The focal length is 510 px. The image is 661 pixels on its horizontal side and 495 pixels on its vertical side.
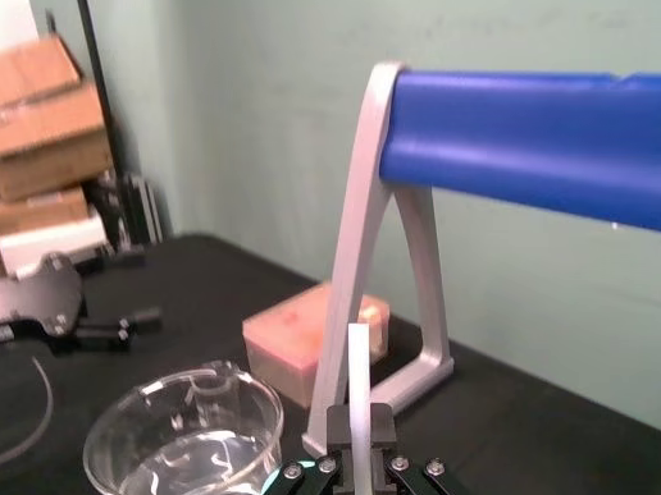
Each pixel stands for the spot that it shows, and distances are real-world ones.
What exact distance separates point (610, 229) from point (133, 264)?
21.70 inches

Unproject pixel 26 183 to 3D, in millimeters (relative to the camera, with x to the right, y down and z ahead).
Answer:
(-976, -206, 1599)

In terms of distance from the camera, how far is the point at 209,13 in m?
1.13

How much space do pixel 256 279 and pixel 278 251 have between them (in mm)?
566

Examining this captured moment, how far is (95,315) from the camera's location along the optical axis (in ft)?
1.98

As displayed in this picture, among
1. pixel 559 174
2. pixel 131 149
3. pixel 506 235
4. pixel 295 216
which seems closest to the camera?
pixel 559 174

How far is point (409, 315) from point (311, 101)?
1.469ft

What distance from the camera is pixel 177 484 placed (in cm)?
27.3

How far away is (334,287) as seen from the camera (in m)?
0.35

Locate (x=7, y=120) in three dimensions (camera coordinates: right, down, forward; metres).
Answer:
(-0.972, -0.381, 1.493)

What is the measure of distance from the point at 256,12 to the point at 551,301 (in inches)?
30.50

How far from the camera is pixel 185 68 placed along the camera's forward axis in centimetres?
128.9

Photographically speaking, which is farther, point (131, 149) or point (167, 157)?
point (131, 149)

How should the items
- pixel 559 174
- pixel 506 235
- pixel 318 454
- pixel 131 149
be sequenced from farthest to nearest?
pixel 131 149
pixel 506 235
pixel 318 454
pixel 559 174

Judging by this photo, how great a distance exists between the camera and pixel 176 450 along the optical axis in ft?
0.95

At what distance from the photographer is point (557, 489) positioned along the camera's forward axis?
342 mm

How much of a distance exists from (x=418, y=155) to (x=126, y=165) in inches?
68.78

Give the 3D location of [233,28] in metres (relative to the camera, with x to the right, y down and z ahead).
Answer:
(-0.210, -0.476, 1.083)

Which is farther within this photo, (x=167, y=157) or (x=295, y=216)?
(x=167, y=157)

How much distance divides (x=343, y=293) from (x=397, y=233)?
0.57 m

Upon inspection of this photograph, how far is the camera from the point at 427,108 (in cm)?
30.3

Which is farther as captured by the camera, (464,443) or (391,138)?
(464,443)

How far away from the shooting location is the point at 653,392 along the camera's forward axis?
647 mm
